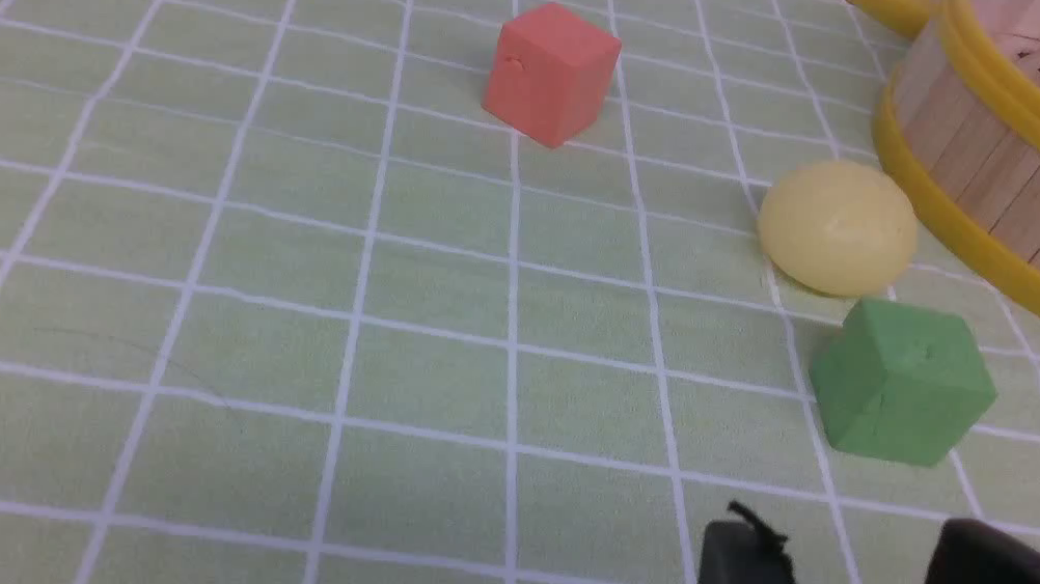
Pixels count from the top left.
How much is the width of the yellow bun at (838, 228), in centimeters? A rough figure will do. Probably around 5 centimeters.
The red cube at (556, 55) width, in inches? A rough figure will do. 2 inches or so.
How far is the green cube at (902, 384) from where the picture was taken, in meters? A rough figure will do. 0.27 meters.
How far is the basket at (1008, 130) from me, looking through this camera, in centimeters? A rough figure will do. It's roughly 35 centimeters from the lens.
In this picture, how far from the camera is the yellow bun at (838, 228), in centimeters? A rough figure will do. It's 32 centimeters away.
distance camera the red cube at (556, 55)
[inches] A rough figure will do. It's 13 inches away.
